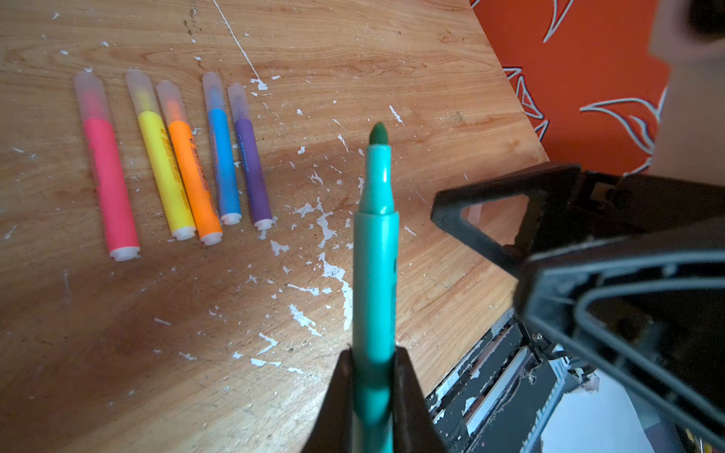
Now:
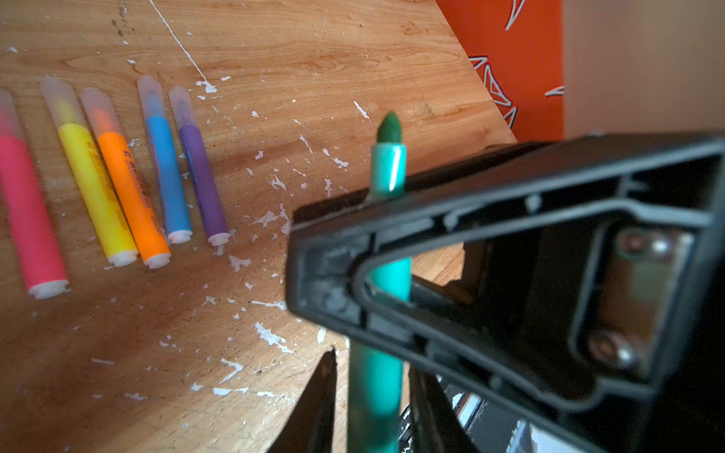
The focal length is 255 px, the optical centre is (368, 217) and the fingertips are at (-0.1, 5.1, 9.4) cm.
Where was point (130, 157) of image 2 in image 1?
[193, 144]
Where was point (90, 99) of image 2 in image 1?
[164, 90]
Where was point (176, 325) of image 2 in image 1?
[223, 298]
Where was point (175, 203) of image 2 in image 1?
[228, 188]
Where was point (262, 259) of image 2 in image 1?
[299, 247]
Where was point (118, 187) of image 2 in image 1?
[183, 169]
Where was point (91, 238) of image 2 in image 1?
[158, 213]
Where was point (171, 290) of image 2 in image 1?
[221, 266]
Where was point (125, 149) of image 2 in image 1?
[190, 136]
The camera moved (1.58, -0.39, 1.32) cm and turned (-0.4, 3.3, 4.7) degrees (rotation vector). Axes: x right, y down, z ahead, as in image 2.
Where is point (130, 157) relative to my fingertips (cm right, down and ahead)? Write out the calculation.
Same point in image 1: (193, 144)
Lens distortion: small
With the camera's turn undone = (193, 144) rotated by (0.4, -3.3, -4.7) degrees = (164, 155)
Disparity in x = 164 - 130 = 34 px
Pixels from centre = 164 - 368 = -204 px
Depth = (focal length · move right - pixels from centre · move ahead) / disparity = (255 · 1.58 - (-204) · 1.32) / 34 = (402.9 - (-269.28)) / 34 = 672.18 / 34 = 19.8 cm
Right of the camera ≈ -18.6 cm
Down from the camera ≈ -4.3 cm
From the fingertips = (right, down, depth) - fingertips = (-18.6, -4.3, 19.8) - (-0.1, 5.1, 9.4) = (-18.5, -9.4, 10.4) cm
Between the fingers? no
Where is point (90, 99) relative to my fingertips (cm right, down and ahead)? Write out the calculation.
Same point in image 1: (164, 90)
Lens distortion: small
With the camera's turn undone = (164, 90) rotated by (0.4, -3.3, -4.7) degrees = (127, 100)
Disparity in x = 127 - 90 = 37 px
Pixels from centre = 127 - 368 = -241 px
Depth = (focal length · move right - pixels from centre · move ahead) / disparity = (255 · 1.58 - (-241) · 1.32) / 37 = (402.9 - (-318.12)) / 37 = 721.02 / 37 = 19.5 cm
Right of the camera ≈ -21.3 cm
Down from the camera ≈ -8.5 cm
From the fingertips = (right, down, depth) - fingertips = (-21.3, -8.5, 19.5) - (-0.1, 5.1, 9.4) = (-21.2, -13.6, 10.1) cm
Between the fingers? no
